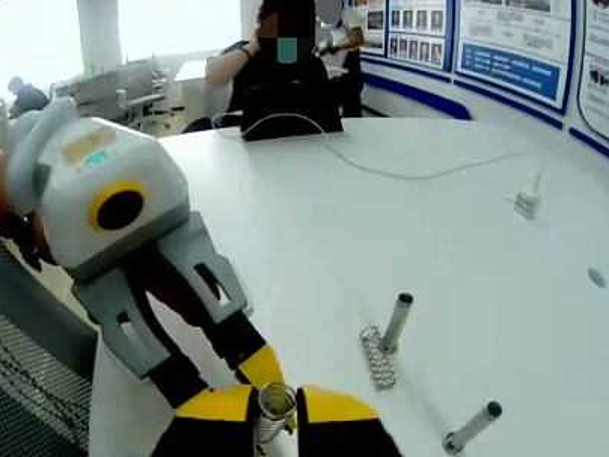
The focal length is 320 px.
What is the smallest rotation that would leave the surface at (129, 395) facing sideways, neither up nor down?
about 90 degrees
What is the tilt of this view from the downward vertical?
about 56 degrees
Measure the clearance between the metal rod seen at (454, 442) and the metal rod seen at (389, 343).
about 8.4 centimetres
